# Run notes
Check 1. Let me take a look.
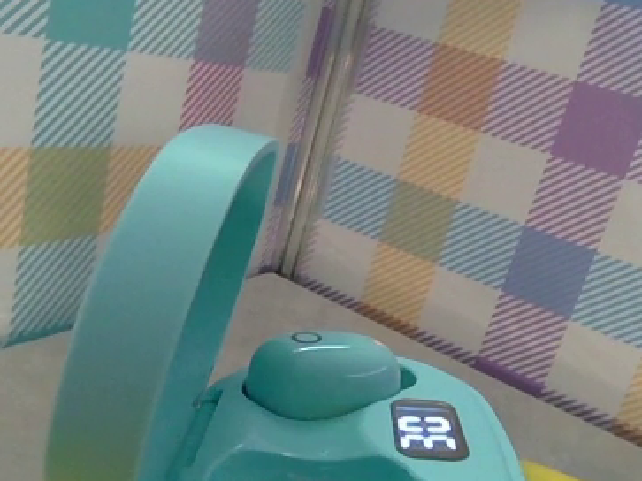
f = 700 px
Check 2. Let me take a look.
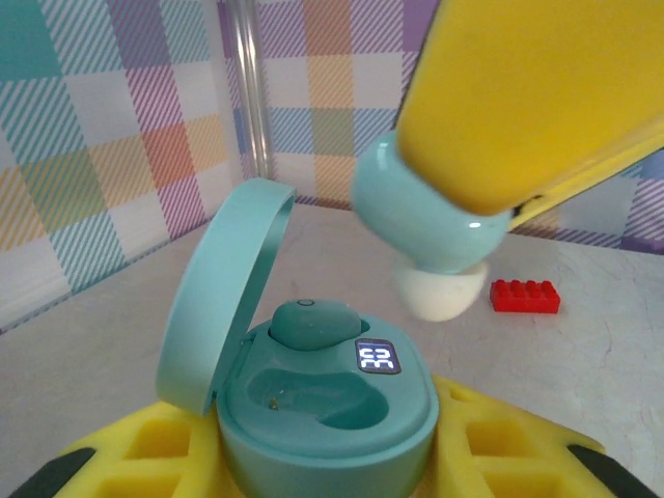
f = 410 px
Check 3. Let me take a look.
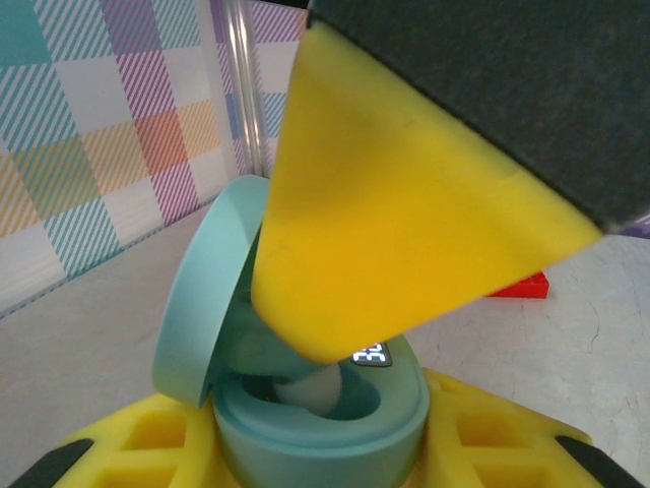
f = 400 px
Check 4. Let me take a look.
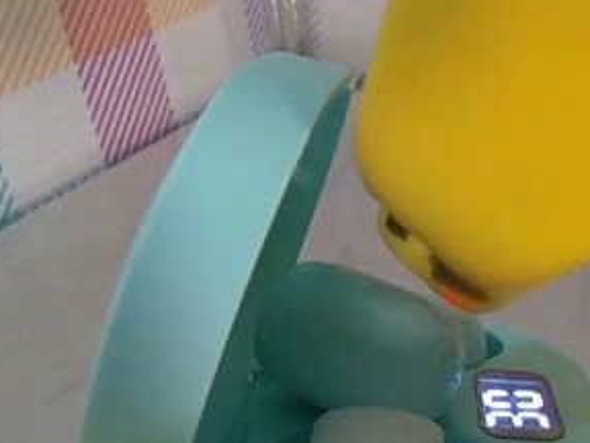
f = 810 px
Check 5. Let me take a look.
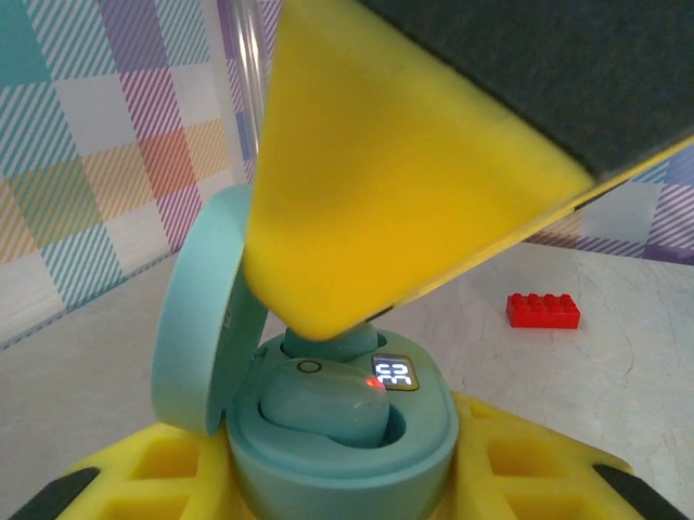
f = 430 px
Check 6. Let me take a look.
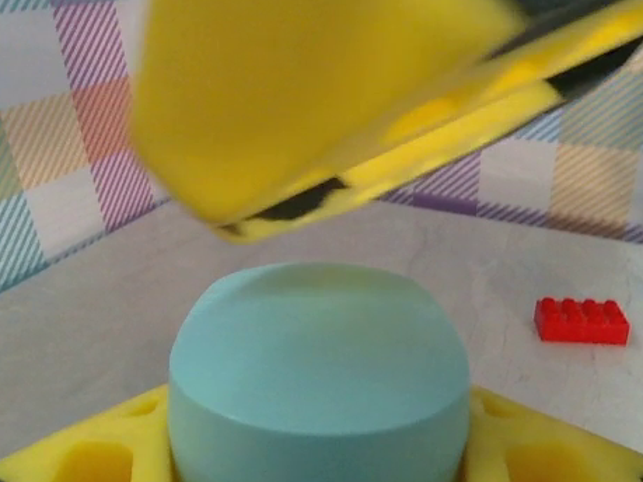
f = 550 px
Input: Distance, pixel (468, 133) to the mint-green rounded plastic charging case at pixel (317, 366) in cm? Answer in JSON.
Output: {"answer_cm": 4.7}
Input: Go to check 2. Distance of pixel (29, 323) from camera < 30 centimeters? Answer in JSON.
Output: {"answer": false}
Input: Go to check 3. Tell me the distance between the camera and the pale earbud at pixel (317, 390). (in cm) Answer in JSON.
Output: {"answer_cm": 6.8}
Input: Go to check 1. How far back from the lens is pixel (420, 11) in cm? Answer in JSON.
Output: {"answer_cm": 86.0}
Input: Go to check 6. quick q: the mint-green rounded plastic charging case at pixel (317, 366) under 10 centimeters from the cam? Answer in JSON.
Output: {"answer": true}
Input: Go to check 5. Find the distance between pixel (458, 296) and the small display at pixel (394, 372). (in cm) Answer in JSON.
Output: {"answer_cm": 43.3}
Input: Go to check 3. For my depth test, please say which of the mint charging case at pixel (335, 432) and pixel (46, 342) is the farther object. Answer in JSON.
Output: {"answer": "pixel (46, 342)"}
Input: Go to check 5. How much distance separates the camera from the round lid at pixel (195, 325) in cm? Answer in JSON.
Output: {"answer_cm": 5.3}
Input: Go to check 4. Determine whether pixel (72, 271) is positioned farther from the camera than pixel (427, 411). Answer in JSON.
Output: {"answer": true}
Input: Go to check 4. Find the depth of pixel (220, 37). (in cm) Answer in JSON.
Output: {"answer_cm": 79.9}
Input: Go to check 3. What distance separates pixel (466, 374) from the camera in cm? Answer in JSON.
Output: {"answer_cm": 34.1}
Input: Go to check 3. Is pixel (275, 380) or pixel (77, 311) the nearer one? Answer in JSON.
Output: {"answer": "pixel (275, 380)"}
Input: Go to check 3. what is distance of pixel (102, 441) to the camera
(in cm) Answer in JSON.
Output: {"answer_cm": 5.9}
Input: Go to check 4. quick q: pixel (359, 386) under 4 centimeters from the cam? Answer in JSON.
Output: {"answer": false}
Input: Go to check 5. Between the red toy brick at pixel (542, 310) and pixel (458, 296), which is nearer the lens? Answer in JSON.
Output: {"answer": "red toy brick at pixel (542, 310)"}
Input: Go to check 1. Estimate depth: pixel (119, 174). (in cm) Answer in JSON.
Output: {"answer_cm": 67.0}
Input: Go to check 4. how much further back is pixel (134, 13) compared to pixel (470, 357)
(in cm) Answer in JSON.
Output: {"answer_cm": 62.1}
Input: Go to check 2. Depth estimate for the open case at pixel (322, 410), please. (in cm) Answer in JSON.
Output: {"answer_cm": 7.0}
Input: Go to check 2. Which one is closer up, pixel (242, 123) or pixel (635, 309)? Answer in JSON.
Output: {"answer": "pixel (635, 309)"}
